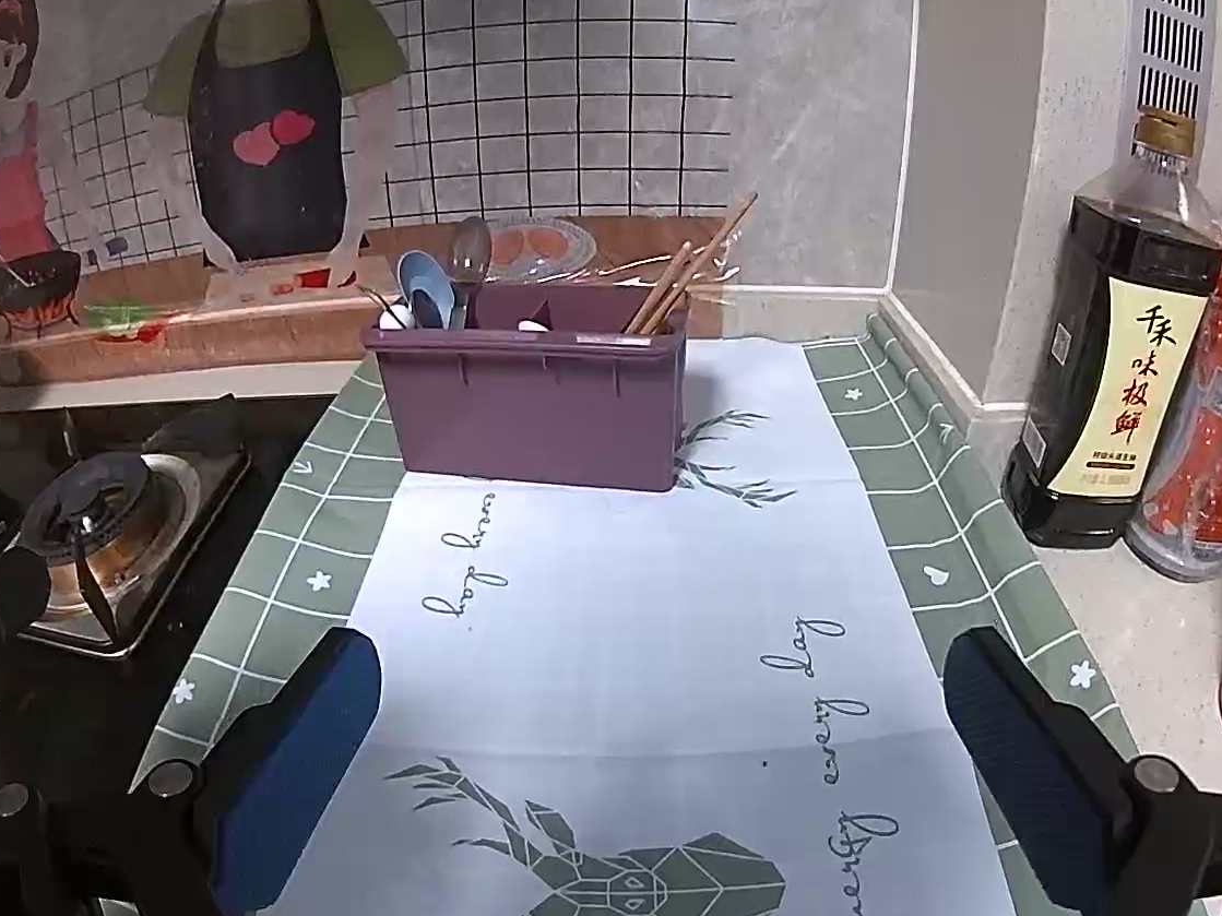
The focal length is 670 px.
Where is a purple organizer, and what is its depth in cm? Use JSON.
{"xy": [583, 401], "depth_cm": 38.3}
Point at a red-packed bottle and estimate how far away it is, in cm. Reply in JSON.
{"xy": [1213, 416], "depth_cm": 28.5}
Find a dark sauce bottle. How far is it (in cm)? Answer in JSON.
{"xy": [1141, 258], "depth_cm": 26.5}
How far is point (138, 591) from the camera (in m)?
0.304
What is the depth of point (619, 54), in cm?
45.3
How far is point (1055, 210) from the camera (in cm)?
33.0
